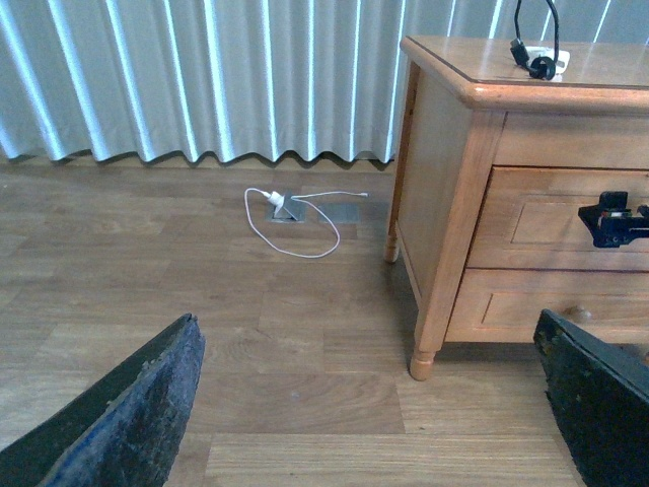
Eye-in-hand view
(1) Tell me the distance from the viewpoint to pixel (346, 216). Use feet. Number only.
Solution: 4.0
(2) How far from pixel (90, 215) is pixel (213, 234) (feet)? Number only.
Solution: 1.2
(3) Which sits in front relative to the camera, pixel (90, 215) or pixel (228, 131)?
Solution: pixel (90, 215)
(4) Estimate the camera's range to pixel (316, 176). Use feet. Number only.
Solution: 4.8
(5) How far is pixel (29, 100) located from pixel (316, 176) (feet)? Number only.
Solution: 3.1
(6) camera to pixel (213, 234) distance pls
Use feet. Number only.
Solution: 3.6
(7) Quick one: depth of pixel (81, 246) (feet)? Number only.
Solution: 3.4
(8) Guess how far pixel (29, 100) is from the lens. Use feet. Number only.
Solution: 4.1
